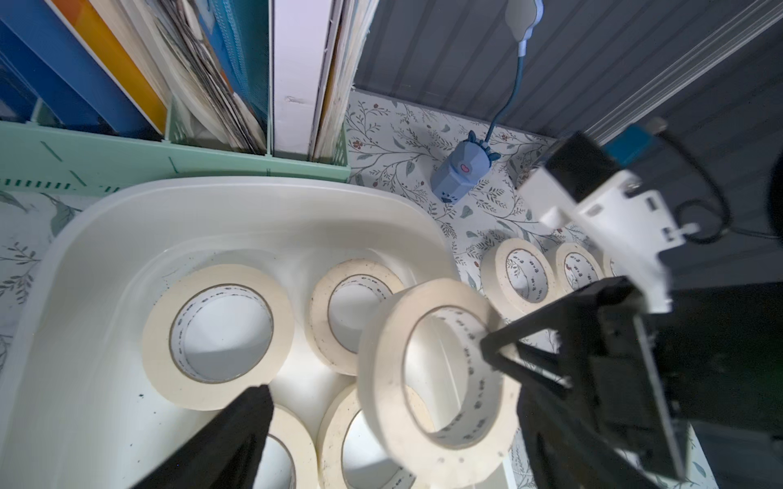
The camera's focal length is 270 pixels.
Question: does the gripper need to shift left to line up with the small blue lamp at (462, 173)
Return a boolean.
Answer: false

Question: The small blue lamp at (462, 173): how far in front of the fingers, along the direction the hand points? (Unit: centimetres) Round it.
Answer: around 34 centimeters

